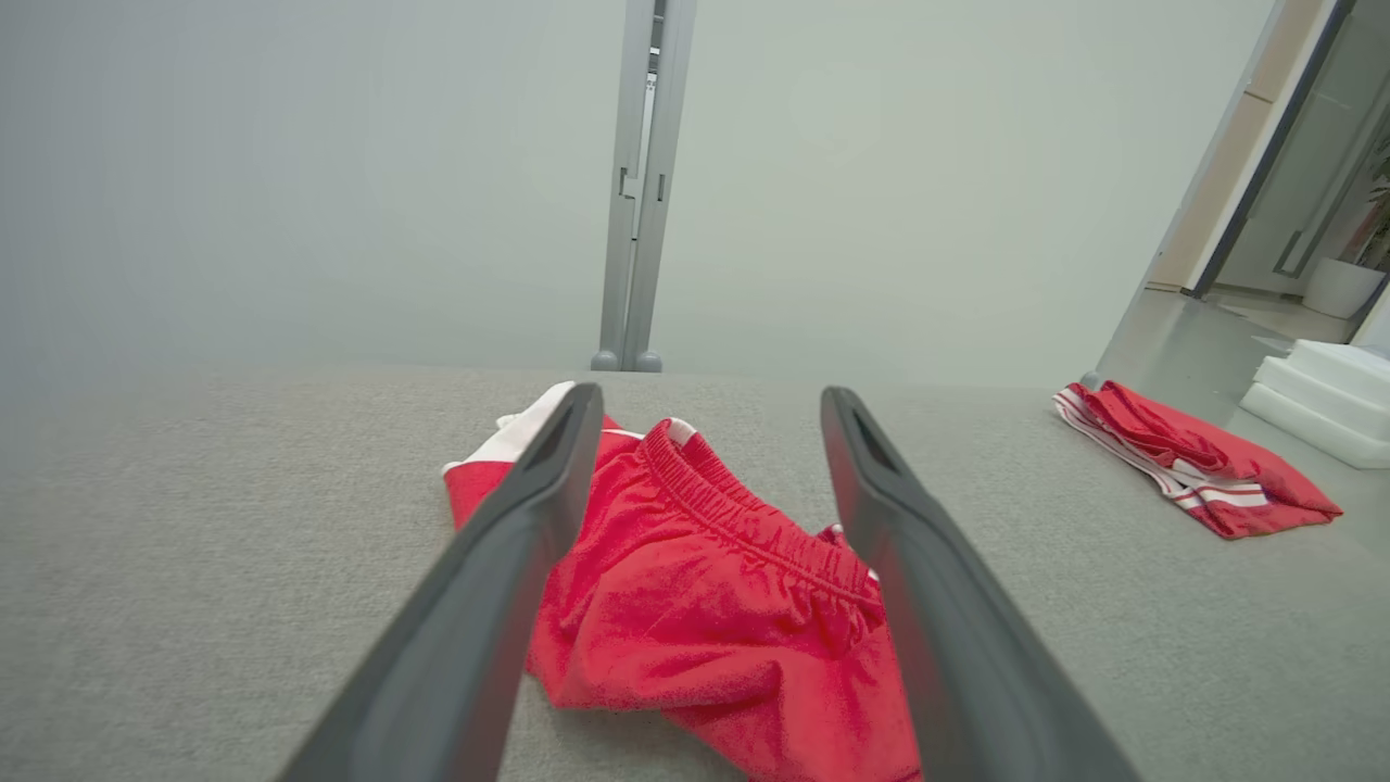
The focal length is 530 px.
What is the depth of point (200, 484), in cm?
27.8
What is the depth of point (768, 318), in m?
0.84
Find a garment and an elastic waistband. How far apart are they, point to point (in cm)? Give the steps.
Garment: pixel (1228, 481), depth: about 40.8 cm
Elastic waistband: pixel (717, 497), depth: about 24.0 cm
Difference across the image: about 42.3 cm
Depth difference = 40.8 - 24.0 = 16.8 cm
Straight-line distance = sqrt(difference across the image^2 + depth difference^2) = sqrt(42.3^2 + 16.8^2) = 45.5 cm
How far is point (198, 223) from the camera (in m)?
0.59
